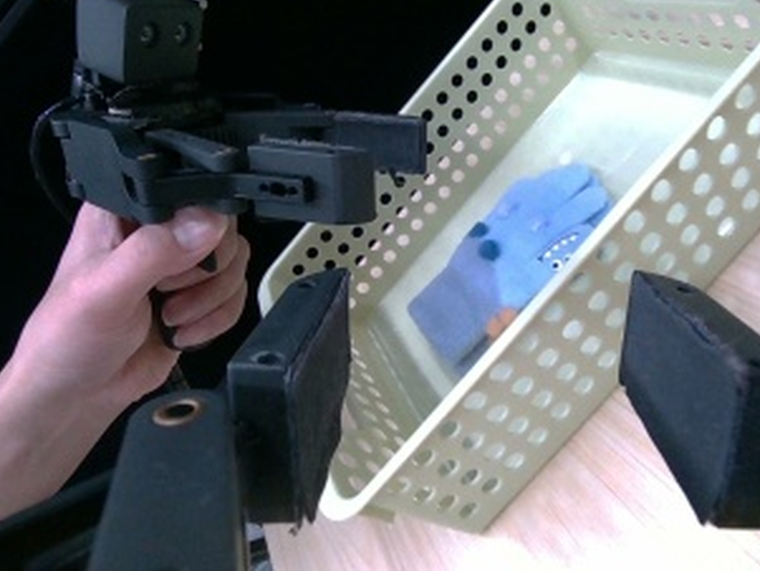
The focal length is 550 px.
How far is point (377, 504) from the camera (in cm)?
21.0
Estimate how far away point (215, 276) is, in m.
0.261
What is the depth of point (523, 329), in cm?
19.7
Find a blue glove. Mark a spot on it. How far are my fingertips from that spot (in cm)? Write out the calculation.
Where the fingertips would meet: pixel (476, 299), depth ≈ 11.2 cm
Blue glove: pixel (513, 248), depth ≈ 30.7 cm
Ahead = object depth - fingertip depth = 30.7 - 11.2 = 19.5 cm
Right of the fingertips ≈ 3.6 cm
Down from the fingertips ≈ -1.7 cm
Total distance = √(ahead² + right² + down²) = √(19.5² + 3.6² + (-1.7)²) = 19.9 cm
